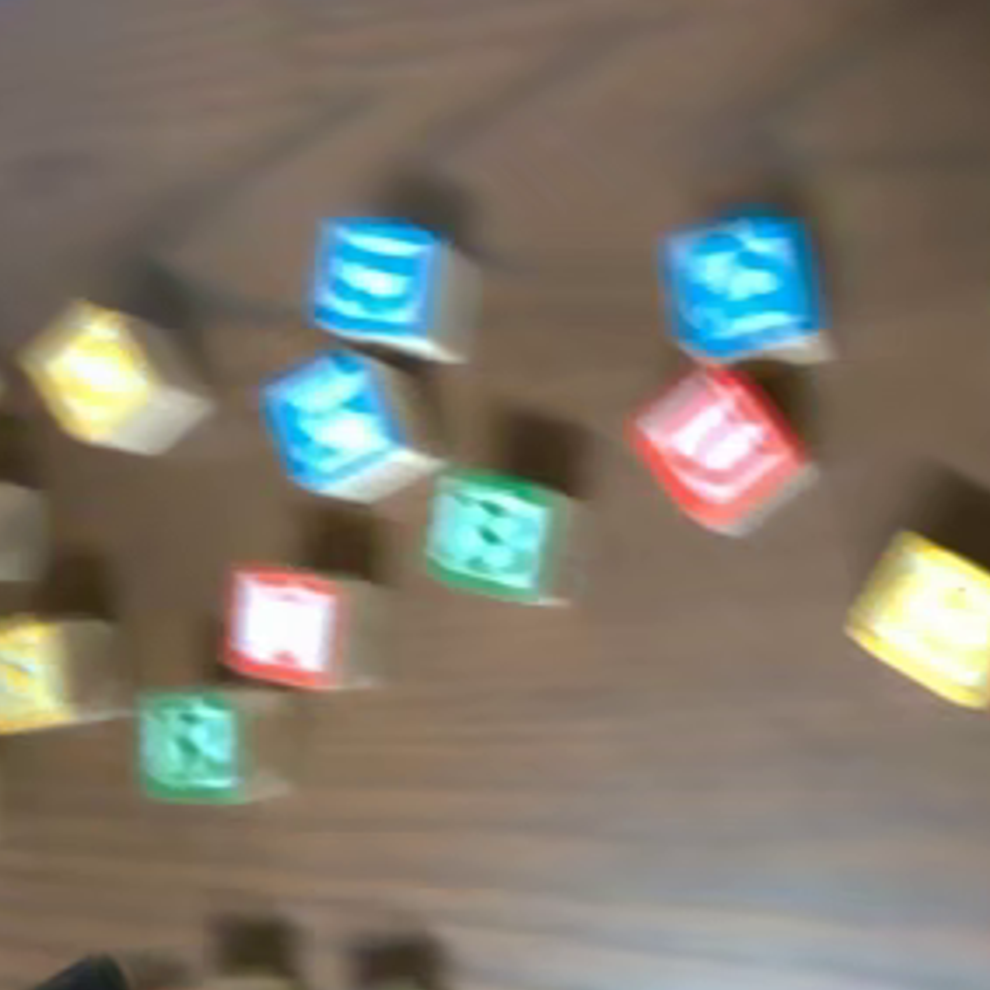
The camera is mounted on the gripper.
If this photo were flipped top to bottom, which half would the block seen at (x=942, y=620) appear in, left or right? right
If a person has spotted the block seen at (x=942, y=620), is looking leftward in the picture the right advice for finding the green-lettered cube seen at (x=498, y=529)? yes
